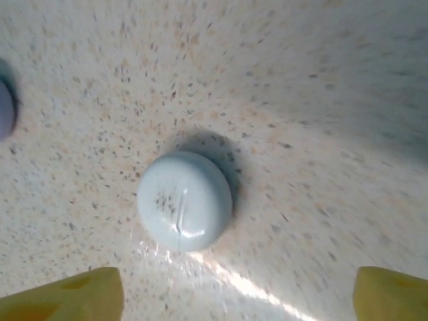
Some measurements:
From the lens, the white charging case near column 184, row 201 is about 5.9 inches away.
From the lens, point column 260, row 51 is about 5.9 inches away.
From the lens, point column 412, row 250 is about 5.0 inches away.
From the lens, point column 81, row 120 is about 8.1 inches away.
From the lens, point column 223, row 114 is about 6.3 inches away.
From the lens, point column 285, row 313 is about 6.2 inches away.
